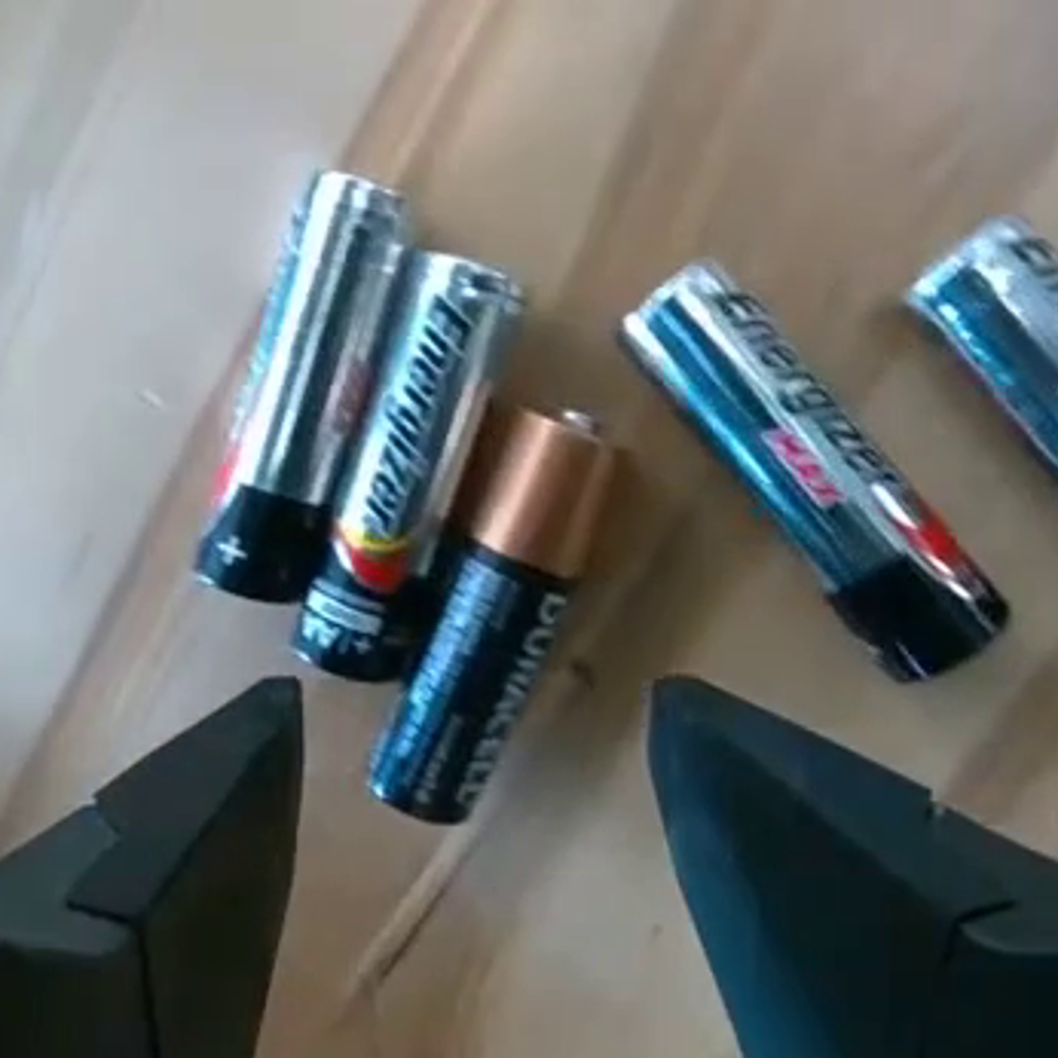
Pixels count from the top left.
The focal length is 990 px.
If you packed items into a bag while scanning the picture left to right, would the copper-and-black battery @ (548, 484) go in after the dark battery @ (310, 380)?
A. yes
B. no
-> A
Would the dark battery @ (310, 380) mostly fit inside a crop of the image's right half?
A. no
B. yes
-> A
